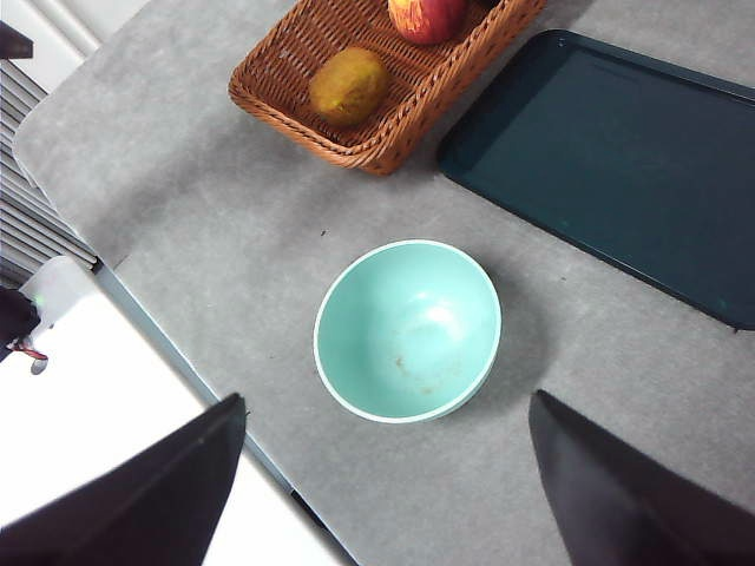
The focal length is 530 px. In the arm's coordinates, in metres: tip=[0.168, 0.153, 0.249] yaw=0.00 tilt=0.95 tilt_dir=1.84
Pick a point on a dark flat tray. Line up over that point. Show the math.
Dark flat tray: at (612, 155)
Going straight down, the gripper lands at: (522, 522)
Error right in the picture ≈ 0.096 m
Error up in the picture ≈ 0.240 m
Picture right, in the arm's axes = (cos(yaw), sin(yaw)) = (cos(0.00), sin(0.00)) = (1.000, 0.000)
Picture up, in the arm's axes = (-sin(yaw), cos(yaw)) = (0.000, 1.000)
Move = error right · picture right + error up · picture up = 0.096 · (1.000, 0.000) + 0.240 · (0.000, 1.000) = (0.096, 0.240) m
Goal = tip + move = (0.168, 0.153) + (0.096, 0.240) = (0.264, 0.393) m
Length of the move = √(0.096² + 0.240²) = 0.258 m
Lined up to begin with (within 0.02 m)? 0.258 ≥ 0.02, so no
